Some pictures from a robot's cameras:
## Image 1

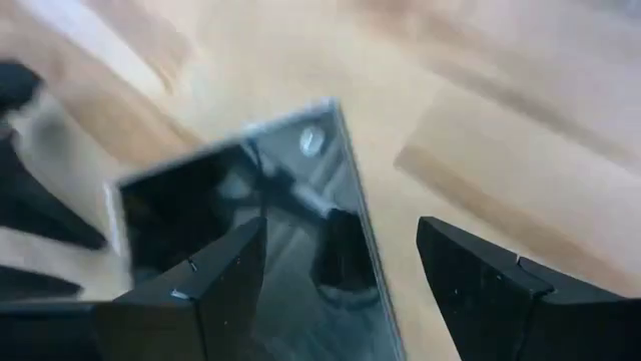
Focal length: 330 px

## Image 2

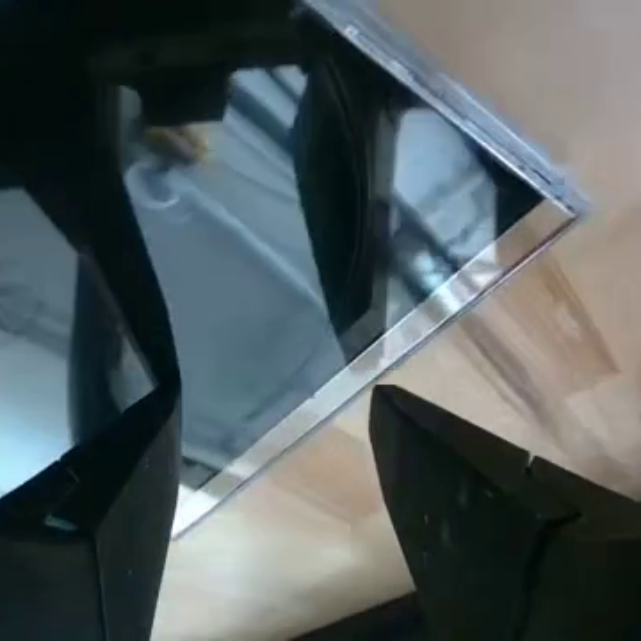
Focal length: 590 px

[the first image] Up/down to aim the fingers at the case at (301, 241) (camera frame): Down.
